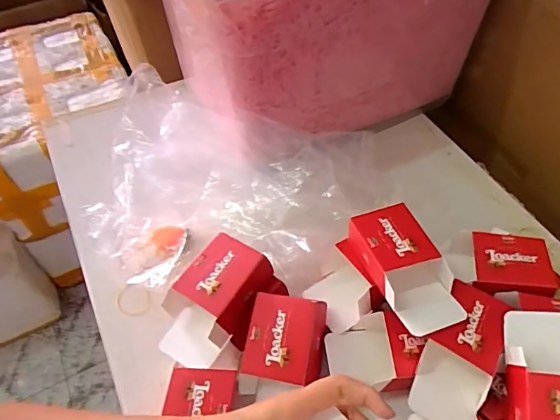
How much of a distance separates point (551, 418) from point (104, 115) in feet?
2.692

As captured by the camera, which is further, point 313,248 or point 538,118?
point 538,118

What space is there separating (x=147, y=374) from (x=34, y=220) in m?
0.803

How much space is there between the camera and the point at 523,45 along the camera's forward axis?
32.09 inches

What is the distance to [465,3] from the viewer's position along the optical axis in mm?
744

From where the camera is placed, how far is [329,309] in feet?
2.001

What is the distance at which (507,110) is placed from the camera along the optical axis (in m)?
0.906

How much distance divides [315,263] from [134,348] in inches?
10.76

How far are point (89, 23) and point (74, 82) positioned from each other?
275mm

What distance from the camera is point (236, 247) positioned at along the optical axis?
61.5 centimetres

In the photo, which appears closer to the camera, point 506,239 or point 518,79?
point 506,239

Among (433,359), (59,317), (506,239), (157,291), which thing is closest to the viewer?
(433,359)

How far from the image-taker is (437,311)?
21.11 inches

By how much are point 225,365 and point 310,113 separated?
41.0cm

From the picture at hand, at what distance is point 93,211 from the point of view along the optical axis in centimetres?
72.6

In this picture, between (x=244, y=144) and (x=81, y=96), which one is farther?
(x=81, y=96)

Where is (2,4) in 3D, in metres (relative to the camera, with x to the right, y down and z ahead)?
(-0.804, -0.597, 1.399)

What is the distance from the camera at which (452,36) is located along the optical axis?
0.793 metres

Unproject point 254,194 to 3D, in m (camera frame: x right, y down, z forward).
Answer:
(-0.041, -0.026, 0.759)

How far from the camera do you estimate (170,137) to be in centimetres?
79.2

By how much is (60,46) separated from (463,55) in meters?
1.071

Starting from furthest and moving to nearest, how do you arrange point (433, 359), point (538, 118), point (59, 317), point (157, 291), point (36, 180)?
1. point (59, 317)
2. point (36, 180)
3. point (538, 118)
4. point (157, 291)
5. point (433, 359)

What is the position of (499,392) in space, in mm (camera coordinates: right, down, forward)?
(265, 221, 543)
